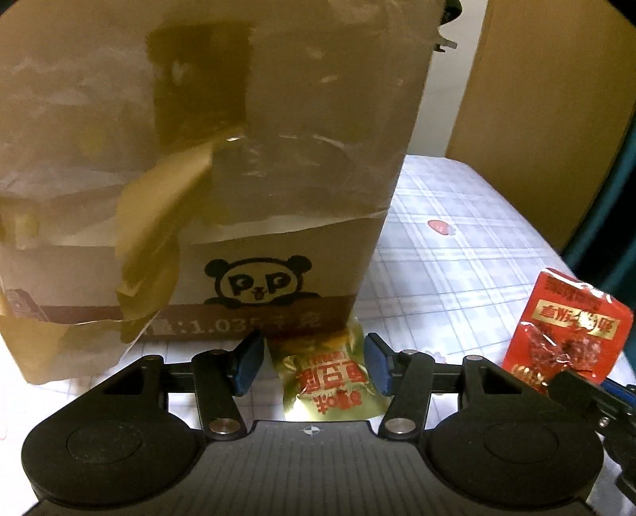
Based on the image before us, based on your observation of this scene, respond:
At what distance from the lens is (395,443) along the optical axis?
0.054 metres

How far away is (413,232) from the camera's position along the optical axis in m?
0.257

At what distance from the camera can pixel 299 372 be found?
15.3cm

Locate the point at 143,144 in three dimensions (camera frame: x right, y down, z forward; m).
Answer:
(-0.046, -0.032, 0.064)

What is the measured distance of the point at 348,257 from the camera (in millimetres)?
126

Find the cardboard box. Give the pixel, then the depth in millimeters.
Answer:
(199, 158), 68 millimeters

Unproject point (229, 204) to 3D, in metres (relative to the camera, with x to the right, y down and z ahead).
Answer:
(-0.026, -0.018, 0.086)

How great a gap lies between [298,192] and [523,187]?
0.541m

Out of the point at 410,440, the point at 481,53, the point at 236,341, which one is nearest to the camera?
the point at 410,440

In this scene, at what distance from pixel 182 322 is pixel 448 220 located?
10.26 inches

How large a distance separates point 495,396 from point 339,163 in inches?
3.20

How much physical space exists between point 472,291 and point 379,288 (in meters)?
0.083

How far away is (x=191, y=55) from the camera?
0.051 m

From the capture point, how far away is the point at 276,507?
37mm

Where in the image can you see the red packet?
(565, 334)

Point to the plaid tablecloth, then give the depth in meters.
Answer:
(457,246), 0.253 meters

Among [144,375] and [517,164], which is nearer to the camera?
[144,375]

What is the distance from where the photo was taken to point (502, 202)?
1.120 feet

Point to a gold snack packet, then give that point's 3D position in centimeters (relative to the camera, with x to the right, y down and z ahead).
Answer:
(330,381), at (0.8, 6.2, 14.8)

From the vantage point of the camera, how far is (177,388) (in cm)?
8.7

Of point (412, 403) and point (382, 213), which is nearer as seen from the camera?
point (412, 403)
